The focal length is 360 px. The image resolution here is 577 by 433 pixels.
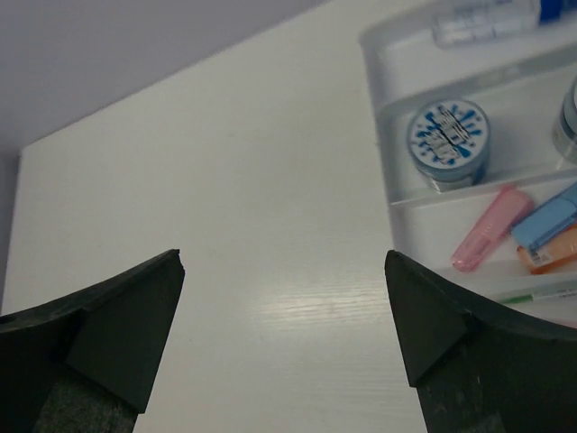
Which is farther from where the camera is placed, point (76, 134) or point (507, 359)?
point (76, 134)

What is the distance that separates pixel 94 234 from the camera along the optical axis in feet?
1.922

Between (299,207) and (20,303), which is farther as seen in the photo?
(20,303)

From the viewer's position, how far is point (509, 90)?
329 mm

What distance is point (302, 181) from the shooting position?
41.8 centimetres

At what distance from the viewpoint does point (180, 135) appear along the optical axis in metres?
0.531

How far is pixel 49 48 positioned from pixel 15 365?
0.588 metres

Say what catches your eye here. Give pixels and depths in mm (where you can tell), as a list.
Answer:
- greenish pen [542, 293]: 289 mm
- round blue-grey jar [447, 142]: 280 mm
- clear blue-capped bottle [490, 20]

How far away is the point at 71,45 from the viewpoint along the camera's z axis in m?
0.492

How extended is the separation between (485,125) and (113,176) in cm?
55.5

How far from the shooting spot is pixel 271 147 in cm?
44.8

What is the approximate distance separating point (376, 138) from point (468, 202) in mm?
111

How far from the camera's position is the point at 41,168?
705 millimetres

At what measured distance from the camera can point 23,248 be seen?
0.682 metres

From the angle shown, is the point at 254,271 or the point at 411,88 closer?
the point at 411,88

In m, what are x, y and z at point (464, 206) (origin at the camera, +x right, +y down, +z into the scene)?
(0.157, -0.007, 0.328)

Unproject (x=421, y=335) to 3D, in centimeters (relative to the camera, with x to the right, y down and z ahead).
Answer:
(3.8, 3.7, 10.7)

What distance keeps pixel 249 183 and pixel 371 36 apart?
0.223 meters
